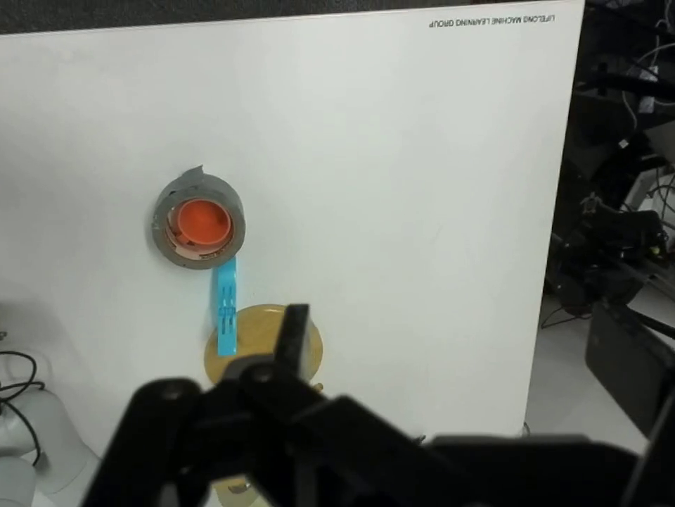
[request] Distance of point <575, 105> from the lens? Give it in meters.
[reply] around 1.092 m
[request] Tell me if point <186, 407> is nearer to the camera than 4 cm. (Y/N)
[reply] N
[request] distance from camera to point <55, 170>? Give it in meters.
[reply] around 0.575 m
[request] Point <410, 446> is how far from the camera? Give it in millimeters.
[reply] around 86 mm
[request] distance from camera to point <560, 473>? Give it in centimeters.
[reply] around 8.7 cm
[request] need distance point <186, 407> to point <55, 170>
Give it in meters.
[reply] around 0.561 m
